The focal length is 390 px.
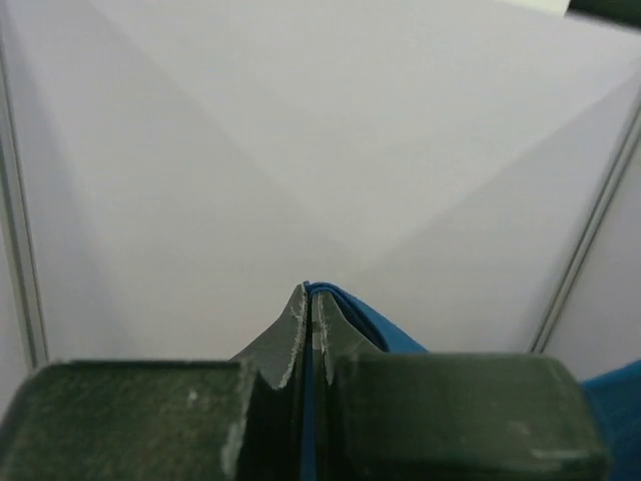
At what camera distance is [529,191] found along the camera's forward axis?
0.88 metres

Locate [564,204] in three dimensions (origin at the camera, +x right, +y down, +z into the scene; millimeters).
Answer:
(572, -89, 917)

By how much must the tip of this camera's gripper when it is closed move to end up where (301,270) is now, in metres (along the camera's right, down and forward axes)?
(-0.037, 0.038, 0.667)

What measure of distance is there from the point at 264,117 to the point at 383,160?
0.785 ft

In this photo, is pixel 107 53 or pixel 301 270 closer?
pixel 107 53

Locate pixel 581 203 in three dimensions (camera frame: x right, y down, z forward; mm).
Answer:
(620, -92, 928)

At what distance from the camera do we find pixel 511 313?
3.367 ft

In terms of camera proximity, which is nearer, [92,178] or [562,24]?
[92,178]

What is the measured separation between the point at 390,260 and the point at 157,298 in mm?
483

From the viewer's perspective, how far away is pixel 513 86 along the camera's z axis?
2.493ft

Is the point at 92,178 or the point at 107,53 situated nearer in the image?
the point at 107,53

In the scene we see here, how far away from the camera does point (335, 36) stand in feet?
2.12

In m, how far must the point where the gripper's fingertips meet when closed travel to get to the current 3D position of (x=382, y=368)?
0.12

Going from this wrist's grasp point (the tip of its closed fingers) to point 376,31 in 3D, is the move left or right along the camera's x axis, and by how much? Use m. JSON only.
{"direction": "right", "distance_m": 0.095}

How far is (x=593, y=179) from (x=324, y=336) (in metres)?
1.04

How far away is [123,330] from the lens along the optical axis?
77.2 centimetres

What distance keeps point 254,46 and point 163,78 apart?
0.498 ft

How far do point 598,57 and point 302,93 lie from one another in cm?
60.7

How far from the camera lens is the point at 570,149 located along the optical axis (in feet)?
2.81

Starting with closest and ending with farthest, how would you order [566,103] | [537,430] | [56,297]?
[537,430]
[56,297]
[566,103]

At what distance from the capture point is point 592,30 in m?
0.75

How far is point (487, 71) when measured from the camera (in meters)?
0.73

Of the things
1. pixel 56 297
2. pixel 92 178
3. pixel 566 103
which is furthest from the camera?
pixel 566 103

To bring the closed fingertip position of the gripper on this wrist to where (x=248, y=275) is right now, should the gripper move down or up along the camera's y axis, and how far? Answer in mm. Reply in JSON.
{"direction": "down", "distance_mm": 47}

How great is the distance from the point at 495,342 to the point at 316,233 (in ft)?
2.03

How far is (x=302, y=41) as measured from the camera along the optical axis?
63.7 centimetres

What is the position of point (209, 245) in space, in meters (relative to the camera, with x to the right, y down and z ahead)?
(-0.211, 0.004, 0.744)
